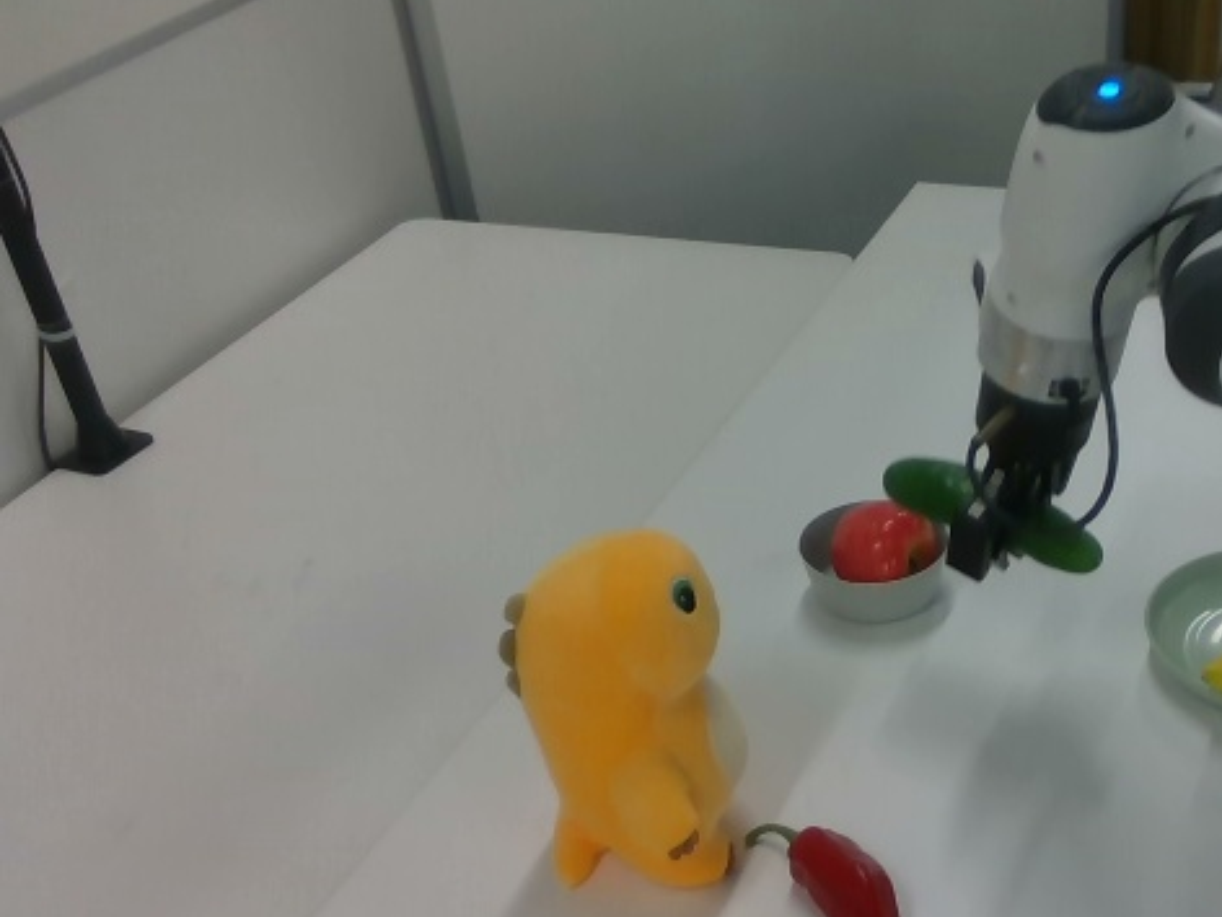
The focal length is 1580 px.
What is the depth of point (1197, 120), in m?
0.844
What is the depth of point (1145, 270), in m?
0.902
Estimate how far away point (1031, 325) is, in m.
0.903
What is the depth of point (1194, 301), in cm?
81.3
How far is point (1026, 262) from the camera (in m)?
0.881
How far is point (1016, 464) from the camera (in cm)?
98.9
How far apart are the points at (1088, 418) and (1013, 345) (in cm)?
8.3
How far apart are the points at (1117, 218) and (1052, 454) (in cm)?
17.5
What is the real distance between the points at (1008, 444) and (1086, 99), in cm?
22.2
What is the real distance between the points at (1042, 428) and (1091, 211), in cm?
15.8
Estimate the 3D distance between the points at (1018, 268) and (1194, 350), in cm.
12.2
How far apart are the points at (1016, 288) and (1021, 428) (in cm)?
9.8
